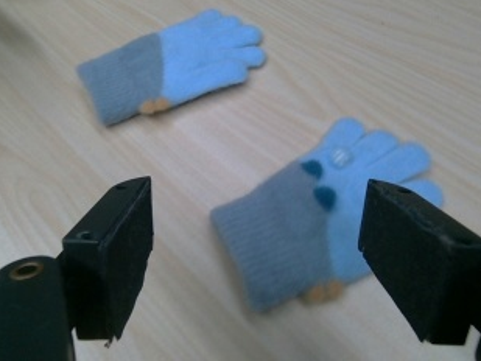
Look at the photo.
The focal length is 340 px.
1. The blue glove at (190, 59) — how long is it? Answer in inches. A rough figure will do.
Along its longest axis, the blue glove at (190, 59) measures 5 in.
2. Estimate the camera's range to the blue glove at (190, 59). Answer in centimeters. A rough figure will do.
The blue glove at (190, 59) is at a depth of 24 cm.
